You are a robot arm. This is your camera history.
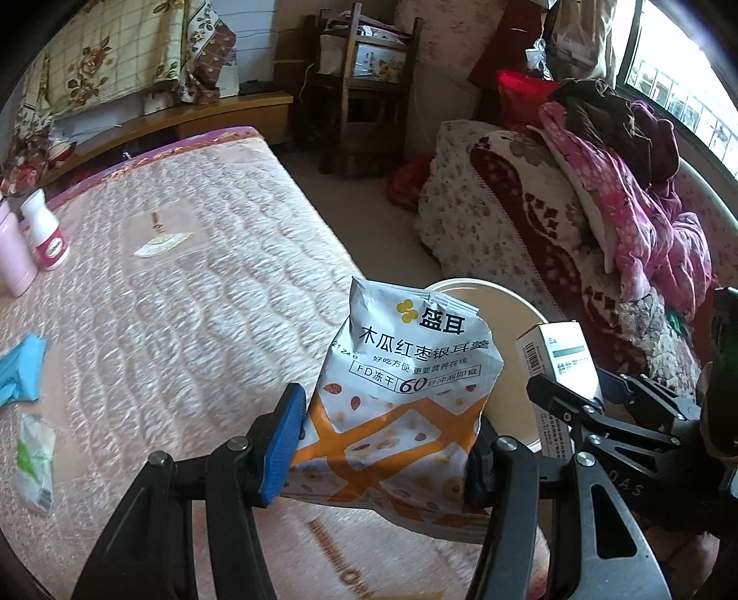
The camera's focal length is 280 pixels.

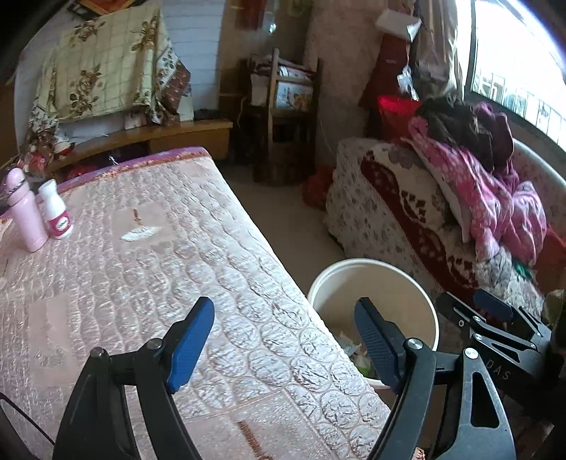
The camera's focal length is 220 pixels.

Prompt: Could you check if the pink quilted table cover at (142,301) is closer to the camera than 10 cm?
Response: No.

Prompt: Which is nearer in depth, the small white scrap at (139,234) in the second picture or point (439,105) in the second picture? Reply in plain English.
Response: Closer: the small white scrap at (139,234) in the second picture

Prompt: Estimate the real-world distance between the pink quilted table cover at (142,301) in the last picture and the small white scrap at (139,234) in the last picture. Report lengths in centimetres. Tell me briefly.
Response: My estimate is 13.3 cm.

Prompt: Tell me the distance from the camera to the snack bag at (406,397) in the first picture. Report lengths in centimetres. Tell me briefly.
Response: Somewhere near 10.6 cm.

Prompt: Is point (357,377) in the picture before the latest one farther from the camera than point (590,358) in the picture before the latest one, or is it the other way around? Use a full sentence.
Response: I think point (590,358) in the picture before the latest one.

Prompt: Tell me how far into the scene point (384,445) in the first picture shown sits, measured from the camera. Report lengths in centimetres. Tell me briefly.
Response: Depth: 8.7 cm.

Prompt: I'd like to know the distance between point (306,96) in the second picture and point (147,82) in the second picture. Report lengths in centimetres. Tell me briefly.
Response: About 103.5 cm.

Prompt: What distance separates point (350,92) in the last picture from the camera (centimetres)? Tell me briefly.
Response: 121.1 cm or so.

